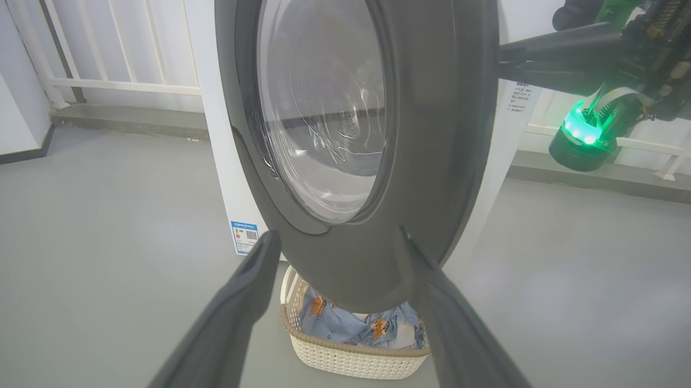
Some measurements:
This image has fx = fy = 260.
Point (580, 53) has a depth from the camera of 152 mm.
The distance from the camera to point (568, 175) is 1220 mm.
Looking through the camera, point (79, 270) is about 649 mm away.
